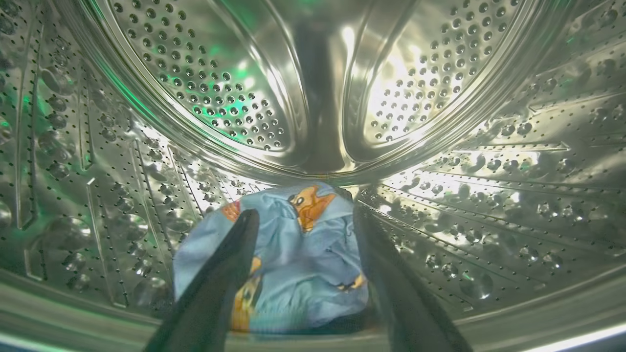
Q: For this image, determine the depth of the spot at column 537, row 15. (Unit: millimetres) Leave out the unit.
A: 204
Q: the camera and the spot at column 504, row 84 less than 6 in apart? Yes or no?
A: no
